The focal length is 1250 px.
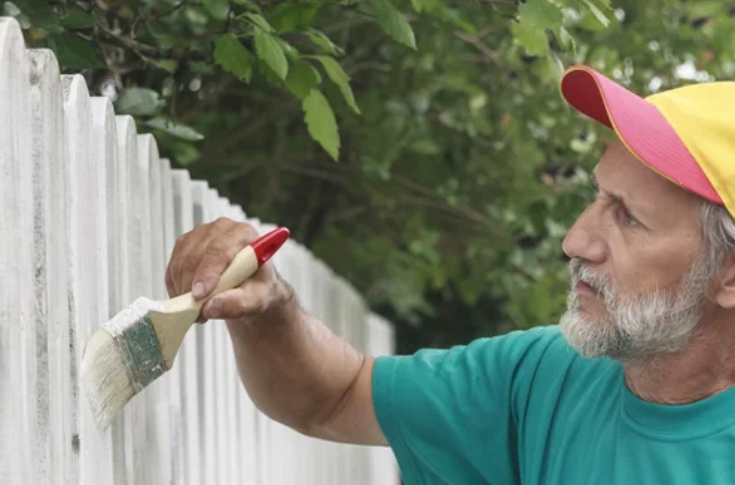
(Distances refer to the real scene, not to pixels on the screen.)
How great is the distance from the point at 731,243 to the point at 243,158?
3.34 metres

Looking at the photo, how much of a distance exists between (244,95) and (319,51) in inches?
34.5

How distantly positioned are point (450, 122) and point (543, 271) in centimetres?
85

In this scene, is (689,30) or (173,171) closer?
(173,171)

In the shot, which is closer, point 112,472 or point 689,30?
point 112,472

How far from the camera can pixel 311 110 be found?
8.58ft

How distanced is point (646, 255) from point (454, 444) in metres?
0.63

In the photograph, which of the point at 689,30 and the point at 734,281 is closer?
the point at 734,281

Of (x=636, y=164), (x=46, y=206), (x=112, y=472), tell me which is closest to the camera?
(x=46, y=206)

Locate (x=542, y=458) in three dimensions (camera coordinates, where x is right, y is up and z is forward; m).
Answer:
(0.34, -0.42, 2.43)

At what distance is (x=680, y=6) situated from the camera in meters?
4.53

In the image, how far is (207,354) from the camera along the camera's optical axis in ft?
9.00

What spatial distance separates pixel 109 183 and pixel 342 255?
4.69 meters

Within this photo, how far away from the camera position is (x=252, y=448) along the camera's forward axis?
3259mm

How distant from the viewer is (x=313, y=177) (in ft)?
19.8

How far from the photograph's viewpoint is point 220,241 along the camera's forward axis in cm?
204

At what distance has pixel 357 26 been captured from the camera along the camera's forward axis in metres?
4.70

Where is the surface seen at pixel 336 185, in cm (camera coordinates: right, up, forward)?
(-15, 28, 611)

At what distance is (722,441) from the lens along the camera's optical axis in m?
2.14

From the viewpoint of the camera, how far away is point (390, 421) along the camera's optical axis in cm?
263

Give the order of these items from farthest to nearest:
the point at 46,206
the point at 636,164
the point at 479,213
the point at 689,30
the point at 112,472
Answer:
the point at 479,213
the point at 689,30
the point at 636,164
the point at 112,472
the point at 46,206

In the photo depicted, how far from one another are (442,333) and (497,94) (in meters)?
3.98

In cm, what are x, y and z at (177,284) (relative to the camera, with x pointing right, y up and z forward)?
(-32, -7, 208)
